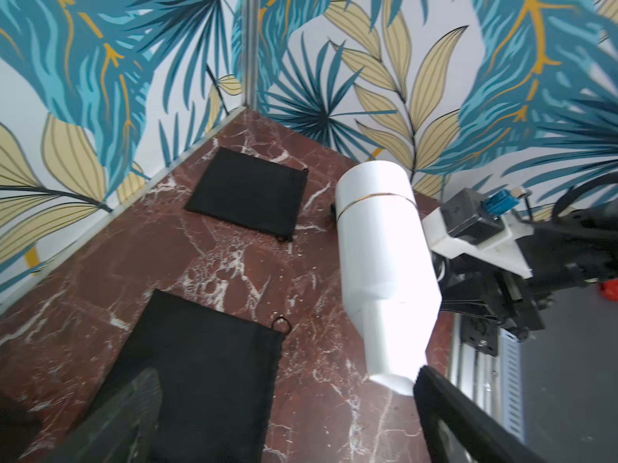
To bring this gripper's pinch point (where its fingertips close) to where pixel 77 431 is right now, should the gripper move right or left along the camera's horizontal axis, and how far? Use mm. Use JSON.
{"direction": "left", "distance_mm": 51}

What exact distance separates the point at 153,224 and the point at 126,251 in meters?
0.07

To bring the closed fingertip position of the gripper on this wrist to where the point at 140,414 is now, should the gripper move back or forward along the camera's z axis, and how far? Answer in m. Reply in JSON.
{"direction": "back", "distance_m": 0.017}

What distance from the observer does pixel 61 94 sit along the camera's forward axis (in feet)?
1.20

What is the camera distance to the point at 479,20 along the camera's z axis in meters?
0.53

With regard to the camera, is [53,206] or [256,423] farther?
[53,206]

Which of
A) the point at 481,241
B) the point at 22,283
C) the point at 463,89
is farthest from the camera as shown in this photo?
the point at 463,89

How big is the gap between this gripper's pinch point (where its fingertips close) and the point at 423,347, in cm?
11.2

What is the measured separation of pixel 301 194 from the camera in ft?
2.10

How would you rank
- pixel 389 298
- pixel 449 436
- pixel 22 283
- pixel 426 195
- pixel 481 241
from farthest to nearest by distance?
pixel 426 195 → pixel 22 283 → pixel 481 241 → pixel 389 298 → pixel 449 436

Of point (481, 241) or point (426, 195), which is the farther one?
point (426, 195)

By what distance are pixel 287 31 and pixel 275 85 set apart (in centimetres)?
14.1

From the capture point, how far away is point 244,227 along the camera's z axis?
0.56 meters

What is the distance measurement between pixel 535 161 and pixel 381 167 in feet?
2.12

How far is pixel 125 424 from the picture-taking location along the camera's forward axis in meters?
0.07

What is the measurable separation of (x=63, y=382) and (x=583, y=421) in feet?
2.83

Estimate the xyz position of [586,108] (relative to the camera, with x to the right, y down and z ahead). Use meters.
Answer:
(0.546, -0.230, 0.564)

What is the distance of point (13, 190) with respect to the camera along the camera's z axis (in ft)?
1.16

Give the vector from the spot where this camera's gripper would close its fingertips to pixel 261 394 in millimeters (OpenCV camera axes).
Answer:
(-67, 189, 307)

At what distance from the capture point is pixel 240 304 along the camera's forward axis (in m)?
0.47

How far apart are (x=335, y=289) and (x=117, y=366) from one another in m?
0.39

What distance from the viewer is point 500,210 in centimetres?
20.7

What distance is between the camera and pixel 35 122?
34.8cm

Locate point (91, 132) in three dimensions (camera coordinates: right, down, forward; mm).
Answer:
(-387, -165, 428)

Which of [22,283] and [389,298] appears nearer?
[389,298]

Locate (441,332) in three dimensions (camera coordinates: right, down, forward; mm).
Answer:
(260, 187, 540)

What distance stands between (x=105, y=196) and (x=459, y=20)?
79.0 cm
